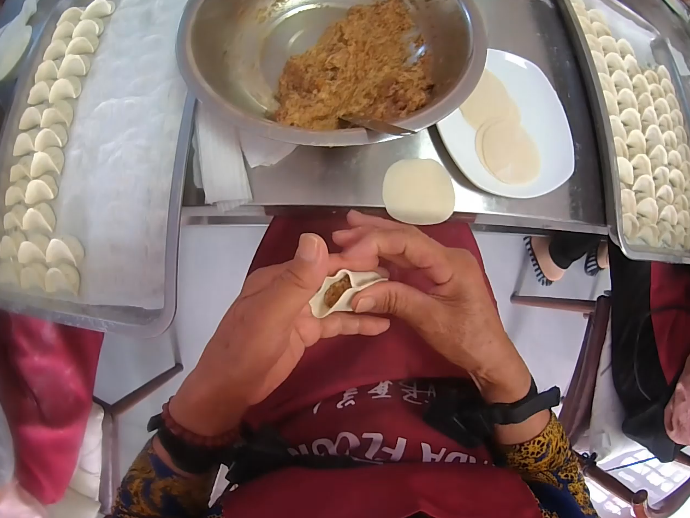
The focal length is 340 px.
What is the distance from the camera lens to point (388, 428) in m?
0.263

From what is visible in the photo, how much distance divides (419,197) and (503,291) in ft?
2.614

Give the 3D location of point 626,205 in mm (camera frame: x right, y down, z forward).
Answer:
(379, -73, 327)

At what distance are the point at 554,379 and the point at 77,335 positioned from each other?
55.35 inches

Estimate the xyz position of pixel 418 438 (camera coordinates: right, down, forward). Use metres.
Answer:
(0.066, 0.158, 0.262)

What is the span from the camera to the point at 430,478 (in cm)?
19.3

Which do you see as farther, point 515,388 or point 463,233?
point 463,233

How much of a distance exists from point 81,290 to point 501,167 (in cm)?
48.2

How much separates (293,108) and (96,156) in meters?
0.252

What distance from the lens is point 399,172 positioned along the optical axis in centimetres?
32.1

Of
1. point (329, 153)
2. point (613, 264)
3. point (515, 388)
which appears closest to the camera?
point (515, 388)

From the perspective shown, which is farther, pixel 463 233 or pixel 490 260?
pixel 490 260

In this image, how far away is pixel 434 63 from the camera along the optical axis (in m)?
0.302

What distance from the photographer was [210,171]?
28.5cm

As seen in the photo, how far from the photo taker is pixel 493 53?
0.322 m

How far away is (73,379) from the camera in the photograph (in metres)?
0.385

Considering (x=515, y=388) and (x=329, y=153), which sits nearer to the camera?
(x=515, y=388)

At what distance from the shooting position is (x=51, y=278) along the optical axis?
272mm

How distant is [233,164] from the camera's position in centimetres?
29.3

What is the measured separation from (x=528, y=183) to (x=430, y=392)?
241 mm

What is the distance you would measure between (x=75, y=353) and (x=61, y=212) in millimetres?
247

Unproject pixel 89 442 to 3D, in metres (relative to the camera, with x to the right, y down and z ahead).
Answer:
(-0.478, 0.346, 0.422)

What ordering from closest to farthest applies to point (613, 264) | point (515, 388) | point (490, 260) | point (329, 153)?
point (515, 388)
point (329, 153)
point (613, 264)
point (490, 260)
